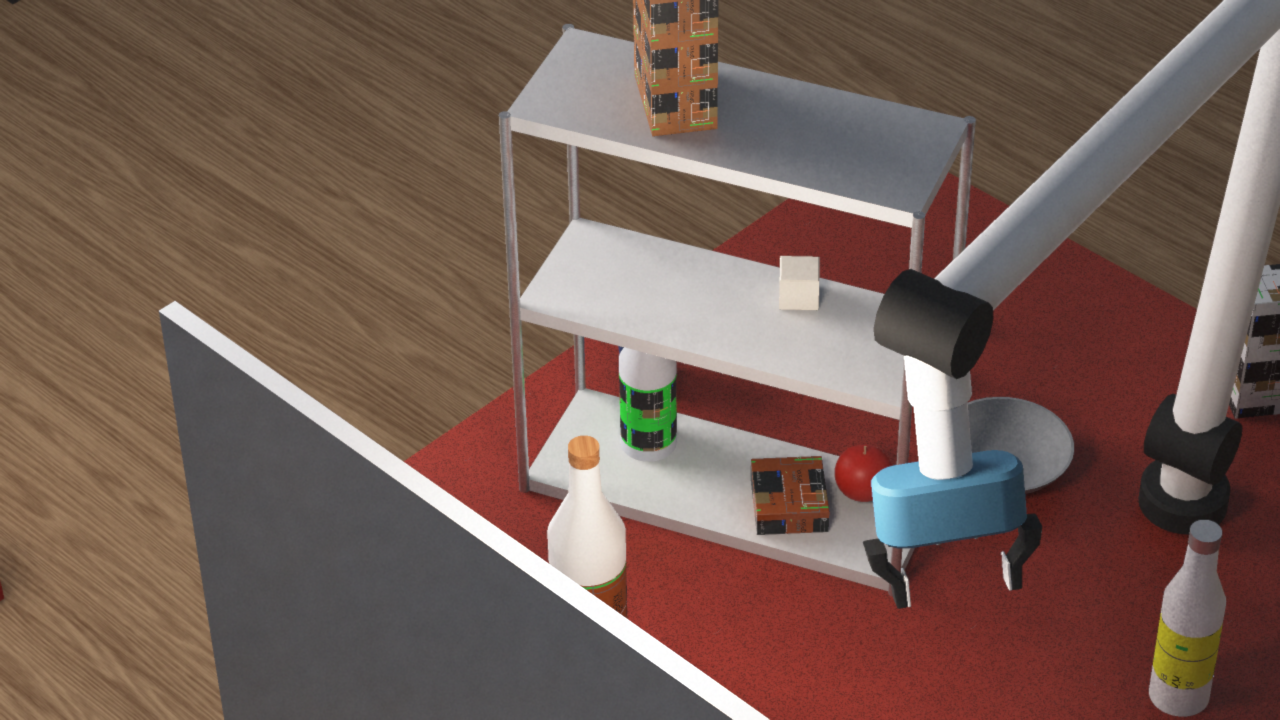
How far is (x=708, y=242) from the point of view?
16.190ft

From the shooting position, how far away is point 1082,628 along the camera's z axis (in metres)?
3.012

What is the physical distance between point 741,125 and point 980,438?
1.873 ft

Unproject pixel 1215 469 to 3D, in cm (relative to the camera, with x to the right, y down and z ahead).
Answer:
(59.6, 11.3, 304.9)

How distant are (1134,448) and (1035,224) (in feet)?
2.298

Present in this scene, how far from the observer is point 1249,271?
115.57 inches

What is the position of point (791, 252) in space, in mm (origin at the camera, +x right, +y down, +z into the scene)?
(178, -126, 3463)

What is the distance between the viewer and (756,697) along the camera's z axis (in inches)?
116.03

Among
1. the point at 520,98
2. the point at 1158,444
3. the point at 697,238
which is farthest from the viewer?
the point at 697,238

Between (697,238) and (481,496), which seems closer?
(481,496)

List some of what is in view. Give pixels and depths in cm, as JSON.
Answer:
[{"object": "bottle", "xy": [647, 405], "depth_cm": 312.2}, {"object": "cube", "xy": [799, 283], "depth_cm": 296.4}]

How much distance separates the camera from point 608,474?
10.380 feet

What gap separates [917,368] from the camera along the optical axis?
253.7 centimetres

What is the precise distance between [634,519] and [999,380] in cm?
46.1

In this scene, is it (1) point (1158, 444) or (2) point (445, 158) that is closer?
(1) point (1158, 444)

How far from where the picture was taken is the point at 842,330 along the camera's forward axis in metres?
2.965

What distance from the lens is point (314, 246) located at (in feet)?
16.203

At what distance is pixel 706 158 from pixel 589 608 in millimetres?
493
